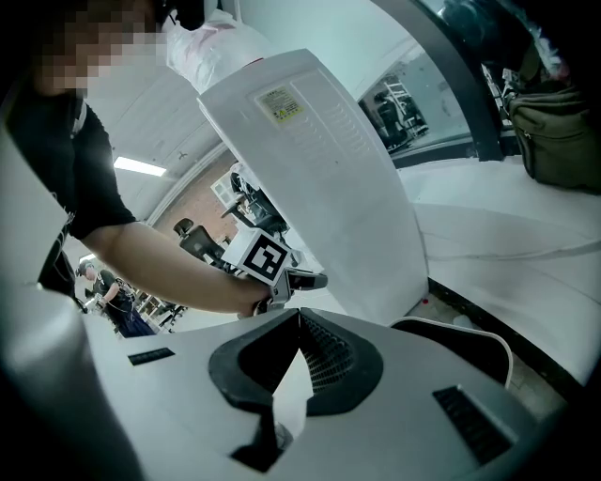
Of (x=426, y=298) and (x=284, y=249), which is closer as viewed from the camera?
(x=284, y=249)

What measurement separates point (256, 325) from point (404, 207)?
1.248 ft

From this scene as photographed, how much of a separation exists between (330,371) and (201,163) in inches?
170.63

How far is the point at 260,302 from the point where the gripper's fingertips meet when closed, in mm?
134

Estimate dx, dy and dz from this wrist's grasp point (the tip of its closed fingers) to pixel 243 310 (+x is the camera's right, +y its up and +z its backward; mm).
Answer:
(-89, -62, -103)

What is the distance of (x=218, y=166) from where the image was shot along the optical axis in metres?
3.19

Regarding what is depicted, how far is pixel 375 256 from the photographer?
1.030 ft

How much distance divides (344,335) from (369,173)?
298 mm

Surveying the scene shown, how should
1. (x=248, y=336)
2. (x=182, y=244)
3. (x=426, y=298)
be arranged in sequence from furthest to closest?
(x=182, y=244), (x=426, y=298), (x=248, y=336)

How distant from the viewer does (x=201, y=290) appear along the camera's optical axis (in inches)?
6.84

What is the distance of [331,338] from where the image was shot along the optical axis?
2.75 inches

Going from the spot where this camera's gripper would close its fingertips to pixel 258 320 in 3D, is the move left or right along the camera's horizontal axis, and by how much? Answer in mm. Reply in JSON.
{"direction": "left", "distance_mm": 21}

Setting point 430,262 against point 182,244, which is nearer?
point 430,262

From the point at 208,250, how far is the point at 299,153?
2101mm

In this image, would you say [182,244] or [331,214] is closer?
[331,214]

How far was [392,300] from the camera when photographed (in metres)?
0.37

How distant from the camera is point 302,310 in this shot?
0.10 metres

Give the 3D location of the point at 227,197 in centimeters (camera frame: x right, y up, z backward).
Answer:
(-185.5, 105.3, -322.2)

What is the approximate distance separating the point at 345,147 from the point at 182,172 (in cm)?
447.9

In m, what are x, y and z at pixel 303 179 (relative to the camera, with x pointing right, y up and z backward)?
(0.003, 0.107, -0.241)

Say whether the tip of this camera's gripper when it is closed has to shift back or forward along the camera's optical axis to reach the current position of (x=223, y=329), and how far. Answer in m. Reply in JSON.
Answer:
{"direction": "back", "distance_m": 0.041}

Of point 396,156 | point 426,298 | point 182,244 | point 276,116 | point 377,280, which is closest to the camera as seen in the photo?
point 276,116

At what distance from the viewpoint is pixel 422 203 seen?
277mm

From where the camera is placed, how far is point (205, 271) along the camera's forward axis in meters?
0.19

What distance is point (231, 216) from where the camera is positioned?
11.661ft

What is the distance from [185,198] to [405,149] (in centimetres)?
469.2

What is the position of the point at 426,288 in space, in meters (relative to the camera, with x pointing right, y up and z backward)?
(0.453, -0.178, -0.404)
